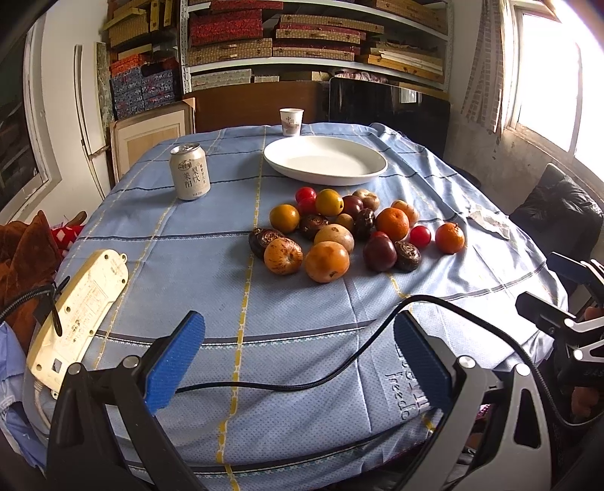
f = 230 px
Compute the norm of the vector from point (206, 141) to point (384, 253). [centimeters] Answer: Approximately 65.0 cm.
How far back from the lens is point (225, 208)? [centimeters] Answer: Close to 35.1 cm.
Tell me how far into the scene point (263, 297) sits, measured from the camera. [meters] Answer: Depth: 0.223 m.
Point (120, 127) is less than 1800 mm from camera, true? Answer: yes
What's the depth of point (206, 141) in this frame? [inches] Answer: I'd estimate 25.0 in.
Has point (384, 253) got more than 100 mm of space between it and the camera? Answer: yes
